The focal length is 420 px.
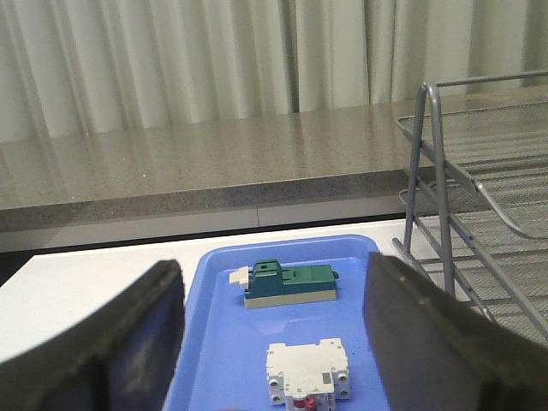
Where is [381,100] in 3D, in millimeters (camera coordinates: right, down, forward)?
(318, -256, 1254)

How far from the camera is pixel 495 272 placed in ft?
1.171

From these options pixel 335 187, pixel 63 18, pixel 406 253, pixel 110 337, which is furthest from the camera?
pixel 63 18

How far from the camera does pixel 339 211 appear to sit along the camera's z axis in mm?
755

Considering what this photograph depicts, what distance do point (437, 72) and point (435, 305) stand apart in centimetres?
131.4

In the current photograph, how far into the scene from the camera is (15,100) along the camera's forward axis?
50.17 inches

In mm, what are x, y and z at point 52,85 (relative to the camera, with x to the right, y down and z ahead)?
(-651, -297, 1241)

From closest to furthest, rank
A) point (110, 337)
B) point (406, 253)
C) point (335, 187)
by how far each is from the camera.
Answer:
point (110, 337) → point (406, 253) → point (335, 187)

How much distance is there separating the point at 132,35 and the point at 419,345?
4.138ft

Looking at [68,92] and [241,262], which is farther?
[68,92]

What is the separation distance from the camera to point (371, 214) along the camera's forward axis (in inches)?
29.81

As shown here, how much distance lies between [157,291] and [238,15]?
1181 mm

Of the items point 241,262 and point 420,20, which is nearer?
point 241,262

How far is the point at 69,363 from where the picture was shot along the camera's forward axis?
0.065 meters

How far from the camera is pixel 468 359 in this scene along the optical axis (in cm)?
7.0

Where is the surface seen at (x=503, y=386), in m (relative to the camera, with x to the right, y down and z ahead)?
(0.033, 0.029, 0.062)

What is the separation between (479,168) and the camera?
19.92 inches

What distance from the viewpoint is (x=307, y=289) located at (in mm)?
539

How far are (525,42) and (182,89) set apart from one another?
0.987 metres

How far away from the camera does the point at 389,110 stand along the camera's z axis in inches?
45.34

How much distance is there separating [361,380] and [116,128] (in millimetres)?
1113

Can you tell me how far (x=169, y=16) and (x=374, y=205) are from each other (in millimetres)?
806

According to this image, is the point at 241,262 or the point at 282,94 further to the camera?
the point at 282,94
